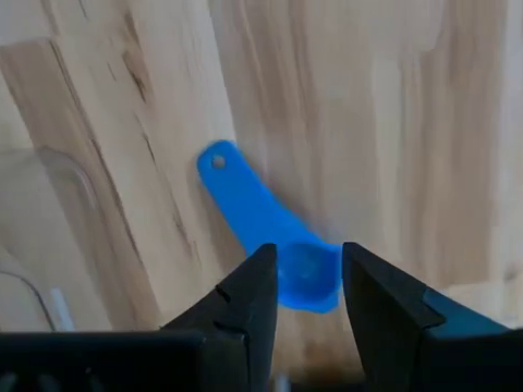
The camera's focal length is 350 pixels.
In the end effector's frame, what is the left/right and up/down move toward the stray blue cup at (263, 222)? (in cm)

Move 2.2 centimetres left and 4.0 centimetres down.

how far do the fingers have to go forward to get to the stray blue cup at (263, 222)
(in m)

About 0.114 metres, forward only.

